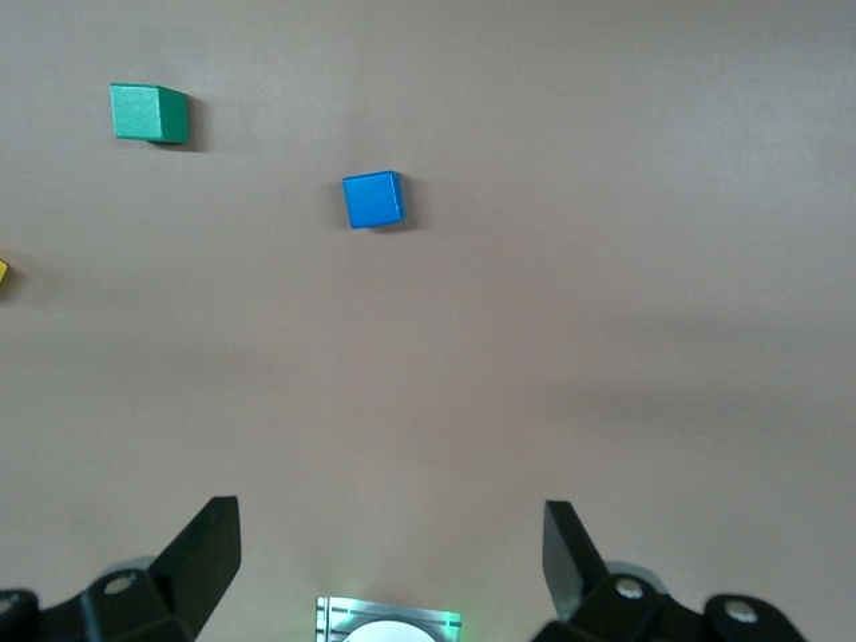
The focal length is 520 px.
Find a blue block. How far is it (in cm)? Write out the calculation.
Pixel: (372, 194)
Opposite edges: (347, 204), (401, 195)
Size in pixels = sqrt((401 - 347)**2 + (204 - 195)**2) = 55 px
Actual size ~ 5.4 cm
Depth = focal length * actual size / size in pixels = 520 * 5.4 / 55 = 51.1 cm
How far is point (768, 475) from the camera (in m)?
0.60
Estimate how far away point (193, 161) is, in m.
0.55
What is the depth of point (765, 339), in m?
0.56
